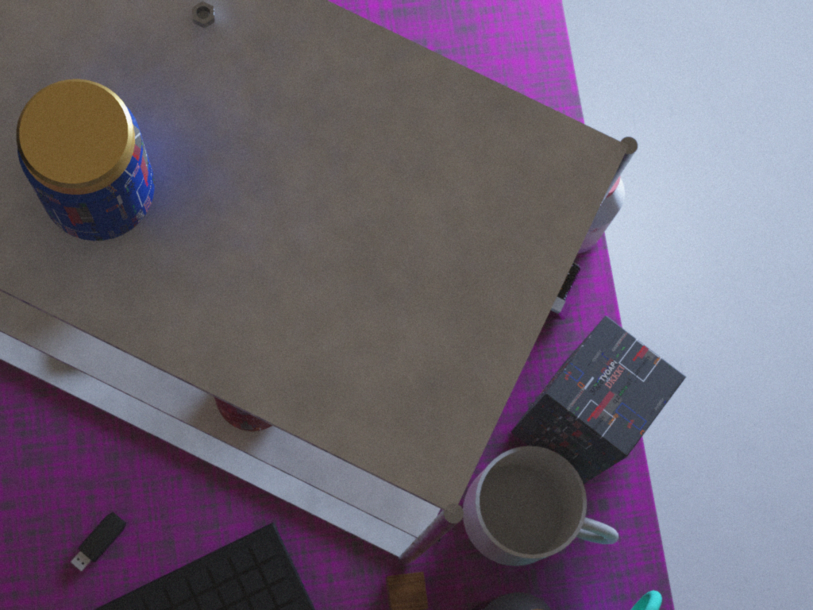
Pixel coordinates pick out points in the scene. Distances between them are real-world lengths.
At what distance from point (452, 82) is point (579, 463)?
0.421 meters

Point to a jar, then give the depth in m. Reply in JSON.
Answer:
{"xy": [85, 159], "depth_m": 0.790}

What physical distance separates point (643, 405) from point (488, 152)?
0.295 metres

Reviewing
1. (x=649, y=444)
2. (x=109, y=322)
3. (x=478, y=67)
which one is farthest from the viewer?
(x=649, y=444)

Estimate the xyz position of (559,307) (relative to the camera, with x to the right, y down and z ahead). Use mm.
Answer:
(131, 2, 1309)

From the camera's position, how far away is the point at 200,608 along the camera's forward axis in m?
1.243

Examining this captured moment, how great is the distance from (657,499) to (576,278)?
2.696 feet

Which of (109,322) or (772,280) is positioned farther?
(772,280)

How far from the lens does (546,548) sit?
1283 mm

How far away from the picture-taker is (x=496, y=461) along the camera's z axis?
1201mm

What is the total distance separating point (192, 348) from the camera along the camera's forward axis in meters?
0.874

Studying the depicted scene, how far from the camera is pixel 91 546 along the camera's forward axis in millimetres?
1252

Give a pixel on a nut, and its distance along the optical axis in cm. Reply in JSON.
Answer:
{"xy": [203, 8], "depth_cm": 91.7}

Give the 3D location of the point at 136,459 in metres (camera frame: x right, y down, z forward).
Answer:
(-0.227, 0.130, 1.281)

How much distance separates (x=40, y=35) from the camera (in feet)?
2.986

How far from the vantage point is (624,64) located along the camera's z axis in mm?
2213

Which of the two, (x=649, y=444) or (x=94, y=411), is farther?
(x=649, y=444)

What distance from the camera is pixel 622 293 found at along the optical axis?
213.5cm

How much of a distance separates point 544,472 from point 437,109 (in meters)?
0.461
